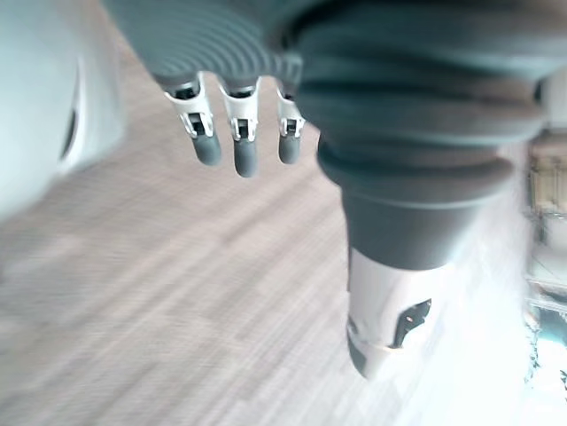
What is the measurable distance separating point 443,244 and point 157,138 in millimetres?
603

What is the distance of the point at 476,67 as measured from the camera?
0.041m

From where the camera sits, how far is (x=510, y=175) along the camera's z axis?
0.177 ft

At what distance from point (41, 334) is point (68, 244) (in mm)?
156

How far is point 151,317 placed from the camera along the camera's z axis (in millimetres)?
558

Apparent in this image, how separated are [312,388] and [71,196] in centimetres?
85.4

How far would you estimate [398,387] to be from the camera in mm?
1254

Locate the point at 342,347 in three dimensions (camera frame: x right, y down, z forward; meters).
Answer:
(0.189, 0.460, 0.966)

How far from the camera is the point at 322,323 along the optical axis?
0.894m

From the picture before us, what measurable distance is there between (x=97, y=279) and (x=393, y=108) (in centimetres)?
60.3

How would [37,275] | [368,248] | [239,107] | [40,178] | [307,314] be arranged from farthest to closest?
[307,314], [37,275], [40,178], [239,107], [368,248]

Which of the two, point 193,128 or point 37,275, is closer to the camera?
point 193,128

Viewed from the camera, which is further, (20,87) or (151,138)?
(151,138)

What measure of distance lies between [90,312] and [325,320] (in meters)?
0.656

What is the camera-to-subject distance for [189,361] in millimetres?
614

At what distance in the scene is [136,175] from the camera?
529 mm

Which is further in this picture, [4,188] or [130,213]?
[130,213]

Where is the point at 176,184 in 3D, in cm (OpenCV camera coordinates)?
(-24.5, -7.8, 57.7)

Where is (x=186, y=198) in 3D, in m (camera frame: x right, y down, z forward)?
(-0.230, -0.048, 0.592)

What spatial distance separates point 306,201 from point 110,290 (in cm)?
53.3

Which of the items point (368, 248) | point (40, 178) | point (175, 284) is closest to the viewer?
point (368, 248)

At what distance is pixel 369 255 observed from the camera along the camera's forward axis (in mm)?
66

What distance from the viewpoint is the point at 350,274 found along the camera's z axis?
7.7 cm
